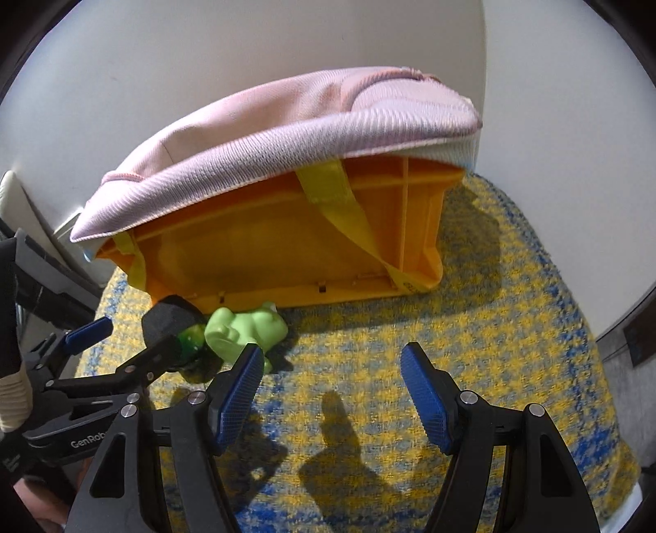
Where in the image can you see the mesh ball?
(171, 320)

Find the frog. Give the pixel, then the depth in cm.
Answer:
(247,327), 16.6 cm

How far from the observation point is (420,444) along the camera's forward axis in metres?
0.13

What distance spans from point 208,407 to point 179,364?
11.8cm

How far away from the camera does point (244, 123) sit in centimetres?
21.4

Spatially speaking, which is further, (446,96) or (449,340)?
(449,340)

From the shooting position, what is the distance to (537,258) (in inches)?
7.32

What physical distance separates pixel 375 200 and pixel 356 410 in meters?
0.14

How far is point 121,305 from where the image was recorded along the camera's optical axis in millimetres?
242

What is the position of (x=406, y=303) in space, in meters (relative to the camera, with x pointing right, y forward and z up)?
(0.060, 0.196, -0.026)

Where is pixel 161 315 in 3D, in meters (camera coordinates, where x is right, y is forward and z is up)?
(-0.134, 0.163, -0.035)

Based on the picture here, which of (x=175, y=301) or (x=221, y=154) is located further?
(x=175, y=301)

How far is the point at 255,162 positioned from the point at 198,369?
0.17 metres

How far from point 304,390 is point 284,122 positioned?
0.25m

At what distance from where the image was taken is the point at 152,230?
0.421 feet

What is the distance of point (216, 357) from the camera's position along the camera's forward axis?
0.18 m

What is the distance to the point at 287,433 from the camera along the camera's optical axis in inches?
6.04

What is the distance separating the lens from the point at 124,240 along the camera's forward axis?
0.12 metres

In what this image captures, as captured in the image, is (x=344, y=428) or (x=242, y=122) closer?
(x=344, y=428)
